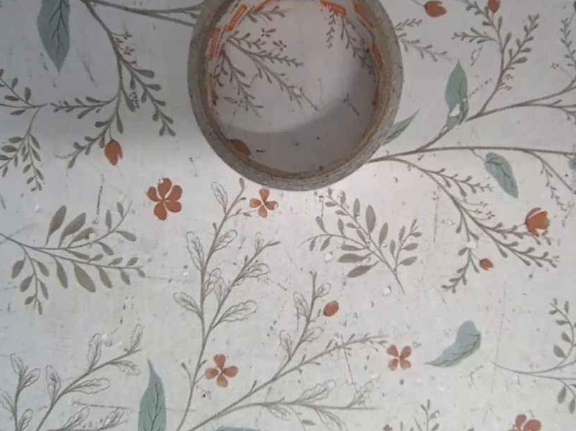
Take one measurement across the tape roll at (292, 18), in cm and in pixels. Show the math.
Physical span ≈ 8.9 cm
Edge pixels: (188, 74), (402, 74)
Span in the image = 402 - 188 = 214 px
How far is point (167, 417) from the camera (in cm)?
22.4
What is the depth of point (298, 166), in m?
0.223
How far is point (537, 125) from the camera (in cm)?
22.6
